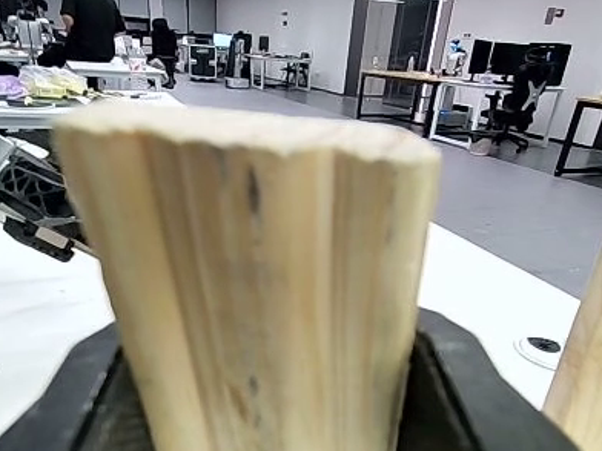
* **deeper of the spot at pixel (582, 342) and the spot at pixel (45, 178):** spot at pixel (45, 178)
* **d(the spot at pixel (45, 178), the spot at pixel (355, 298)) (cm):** 32.0
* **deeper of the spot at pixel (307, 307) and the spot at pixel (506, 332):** spot at pixel (506, 332)
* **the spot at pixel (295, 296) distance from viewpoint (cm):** 6.1
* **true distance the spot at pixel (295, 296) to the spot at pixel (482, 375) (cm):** 2.8
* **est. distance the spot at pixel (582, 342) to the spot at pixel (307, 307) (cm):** 22.3
